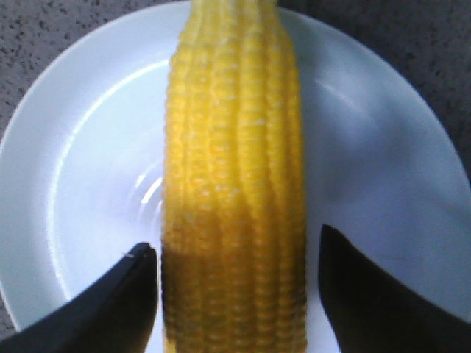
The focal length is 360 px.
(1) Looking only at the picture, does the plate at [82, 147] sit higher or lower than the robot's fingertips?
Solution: higher
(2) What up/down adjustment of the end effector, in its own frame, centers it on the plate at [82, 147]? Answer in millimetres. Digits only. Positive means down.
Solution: -24
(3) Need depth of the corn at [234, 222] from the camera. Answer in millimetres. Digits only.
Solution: 99
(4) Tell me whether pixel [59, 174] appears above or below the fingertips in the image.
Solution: above
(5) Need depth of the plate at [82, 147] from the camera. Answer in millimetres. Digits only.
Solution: 156
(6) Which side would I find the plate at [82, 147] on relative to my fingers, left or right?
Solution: left
